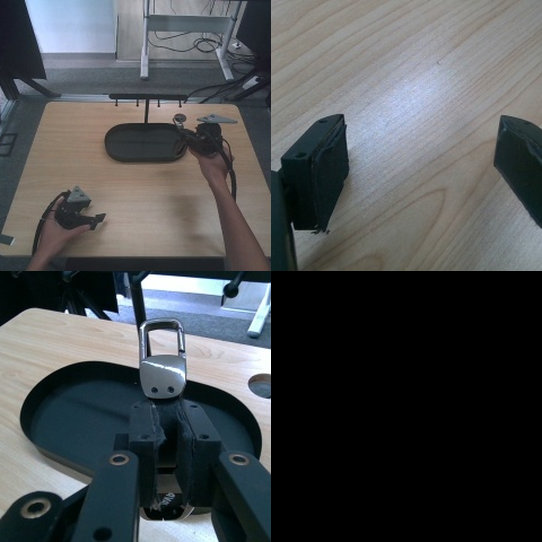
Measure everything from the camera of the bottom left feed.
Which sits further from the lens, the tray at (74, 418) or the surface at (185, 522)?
the tray at (74, 418)

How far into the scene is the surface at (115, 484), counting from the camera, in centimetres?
about 6 centimetres

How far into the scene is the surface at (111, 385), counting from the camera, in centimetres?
about 37 centimetres

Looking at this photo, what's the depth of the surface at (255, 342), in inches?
about 55 inches

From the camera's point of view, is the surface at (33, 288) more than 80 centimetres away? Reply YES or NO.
YES

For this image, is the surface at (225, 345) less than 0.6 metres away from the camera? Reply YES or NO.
YES

